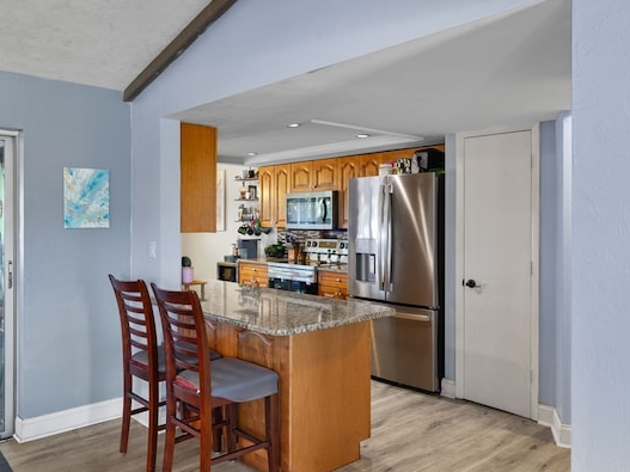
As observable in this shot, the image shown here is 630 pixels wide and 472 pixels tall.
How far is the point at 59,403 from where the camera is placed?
137 inches

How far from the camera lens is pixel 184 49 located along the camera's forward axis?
124 inches

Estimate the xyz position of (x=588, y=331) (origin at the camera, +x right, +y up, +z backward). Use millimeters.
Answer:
(804, -281, -1598)

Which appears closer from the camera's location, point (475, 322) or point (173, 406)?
point (173, 406)

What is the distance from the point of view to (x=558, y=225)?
3551mm

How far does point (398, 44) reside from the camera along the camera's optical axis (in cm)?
208

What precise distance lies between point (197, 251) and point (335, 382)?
464 cm

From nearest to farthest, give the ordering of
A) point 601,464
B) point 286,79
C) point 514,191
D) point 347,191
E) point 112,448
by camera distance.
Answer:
point 601,464 → point 286,79 → point 112,448 → point 514,191 → point 347,191

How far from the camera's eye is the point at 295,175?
610 cm

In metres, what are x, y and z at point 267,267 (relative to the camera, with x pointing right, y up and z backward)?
(-0.57, -0.37, -6.31)

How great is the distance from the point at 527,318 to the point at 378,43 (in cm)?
253

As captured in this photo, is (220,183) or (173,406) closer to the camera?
(173,406)

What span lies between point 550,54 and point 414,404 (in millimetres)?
2771

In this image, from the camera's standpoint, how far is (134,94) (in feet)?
11.8

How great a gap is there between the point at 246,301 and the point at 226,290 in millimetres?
505

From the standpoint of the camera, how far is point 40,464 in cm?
302

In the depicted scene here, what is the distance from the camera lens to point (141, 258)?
368 cm

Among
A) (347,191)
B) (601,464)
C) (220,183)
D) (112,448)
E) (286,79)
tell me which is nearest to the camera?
(601,464)

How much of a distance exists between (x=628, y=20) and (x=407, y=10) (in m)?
0.79

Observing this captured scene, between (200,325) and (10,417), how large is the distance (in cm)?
188

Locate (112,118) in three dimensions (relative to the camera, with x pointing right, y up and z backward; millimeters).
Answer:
(-1424, 825, -3663)

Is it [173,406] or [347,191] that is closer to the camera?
[173,406]

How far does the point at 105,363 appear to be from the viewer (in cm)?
368
